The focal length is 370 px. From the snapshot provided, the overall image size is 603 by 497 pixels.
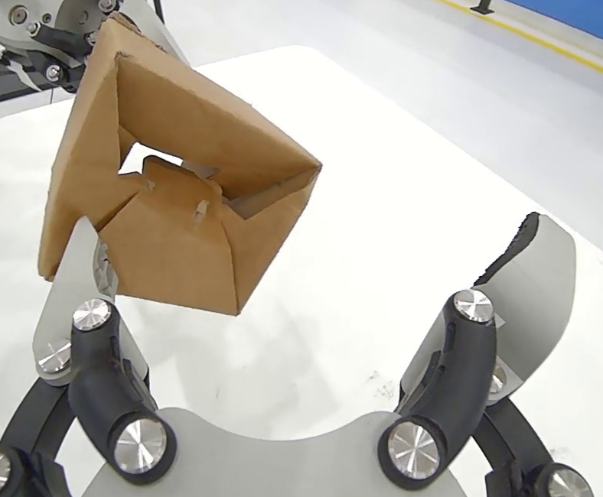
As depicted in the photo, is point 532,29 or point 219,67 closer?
point 219,67

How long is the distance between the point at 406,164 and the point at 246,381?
1.099 feet

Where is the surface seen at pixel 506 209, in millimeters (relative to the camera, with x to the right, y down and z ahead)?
(246, -43, 450)

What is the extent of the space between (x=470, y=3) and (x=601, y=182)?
1876mm

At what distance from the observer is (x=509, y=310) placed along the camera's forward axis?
0.080 m

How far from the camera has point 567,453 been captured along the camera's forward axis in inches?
11.88

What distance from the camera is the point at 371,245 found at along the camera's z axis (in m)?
0.409

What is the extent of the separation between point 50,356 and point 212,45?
2223mm

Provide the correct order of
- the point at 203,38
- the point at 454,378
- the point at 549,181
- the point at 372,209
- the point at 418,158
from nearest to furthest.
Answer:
the point at 454,378, the point at 372,209, the point at 418,158, the point at 549,181, the point at 203,38

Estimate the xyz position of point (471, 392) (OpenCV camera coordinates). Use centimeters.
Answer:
(3.1, 2.7, 7.1)

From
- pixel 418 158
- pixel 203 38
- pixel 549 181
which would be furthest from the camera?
pixel 203 38

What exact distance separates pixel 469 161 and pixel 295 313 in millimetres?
329

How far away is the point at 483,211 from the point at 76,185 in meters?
0.438

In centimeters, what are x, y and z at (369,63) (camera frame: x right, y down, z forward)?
(34.3, -98.2, 189.6)

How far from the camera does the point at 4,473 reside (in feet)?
0.229

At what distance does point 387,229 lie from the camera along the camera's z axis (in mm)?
423

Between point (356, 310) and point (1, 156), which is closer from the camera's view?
point (356, 310)

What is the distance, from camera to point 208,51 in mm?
1883

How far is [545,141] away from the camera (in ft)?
5.125

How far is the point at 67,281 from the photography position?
99 millimetres

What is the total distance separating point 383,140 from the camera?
51.6 cm

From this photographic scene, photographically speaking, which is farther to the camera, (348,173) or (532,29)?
(532,29)

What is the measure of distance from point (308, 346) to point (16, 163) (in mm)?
446
